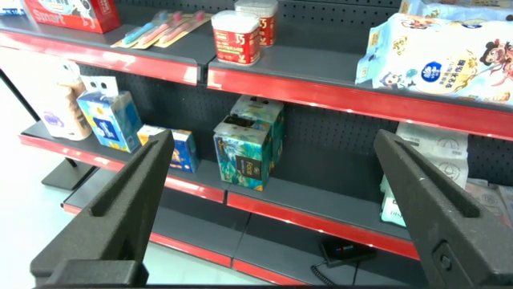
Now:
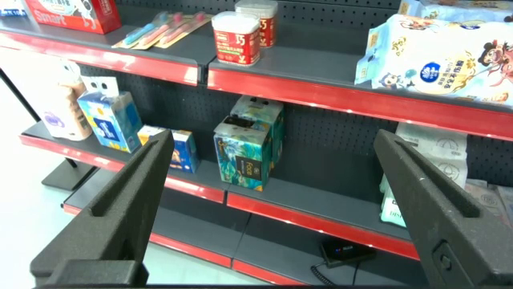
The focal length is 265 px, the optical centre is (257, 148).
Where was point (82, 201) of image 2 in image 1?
[82, 200]
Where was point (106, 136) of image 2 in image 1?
[105, 136]
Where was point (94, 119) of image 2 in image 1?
[94, 118]
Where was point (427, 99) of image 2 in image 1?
[429, 98]
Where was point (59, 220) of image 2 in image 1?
[59, 219]
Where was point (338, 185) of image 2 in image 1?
[338, 184]
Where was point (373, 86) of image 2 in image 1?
[374, 85]
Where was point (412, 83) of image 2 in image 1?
[413, 83]
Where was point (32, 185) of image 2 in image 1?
[32, 185]
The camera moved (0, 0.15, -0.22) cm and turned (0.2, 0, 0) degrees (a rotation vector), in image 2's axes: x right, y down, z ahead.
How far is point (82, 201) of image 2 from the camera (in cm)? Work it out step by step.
Match in image 1: (82, 200)
Lens distortion: small
Corrected for the turn = (82, 200) rotated by (-0.2, 0, 0) degrees = (82, 201)
Disparity in x = 82 - 82 = 0 px, too small to triangulate
Depth by eye ≈ 104.6 cm
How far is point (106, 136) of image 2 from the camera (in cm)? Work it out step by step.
Match in image 1: (105, 136)
Lens distortion: small
Corrected for the turn = (105, 136) rotated by (-0.2, 0, 0) degrees = (105, 137)
Disparity in x = 105 - 106 = -1 px, too small to triangulate
Depth by eye ≈ 81.3 cm
